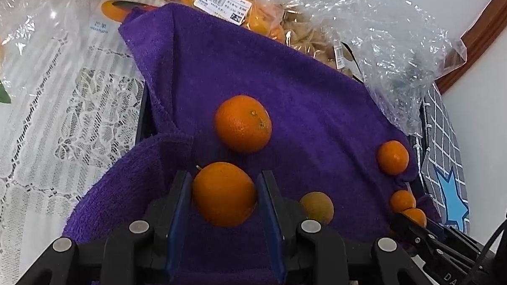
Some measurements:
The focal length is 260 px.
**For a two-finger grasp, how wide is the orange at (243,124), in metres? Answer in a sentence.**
That'd be about 0.041 m.

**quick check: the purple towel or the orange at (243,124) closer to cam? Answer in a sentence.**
The orange sits closer.

